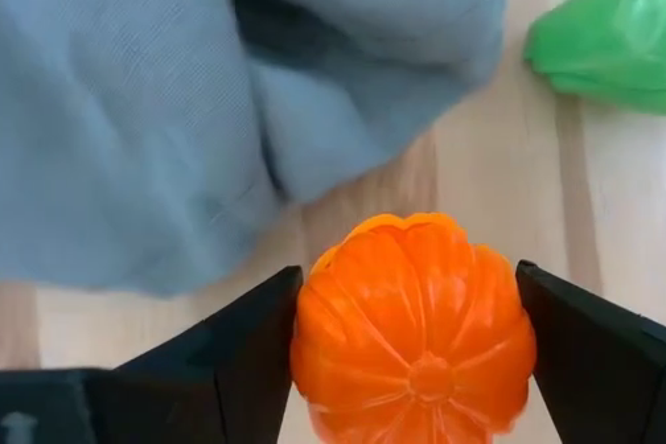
in the frame, does the ribbed orange toy fruit at column 412, row 344 sit left or right of the round green cabbage-like toy?
left
The grey cloth at column 169, row 98 doesn't move. Which way, right or left, does the ribbed orange toy fruit at column 412, row 344 need to travel in the image to reach it?
left
The round green cabbage-like toy is the goal; which way does the ribbed orange toy fruit at column 412, row 344 move relative to the camera: farther or closer?
farther
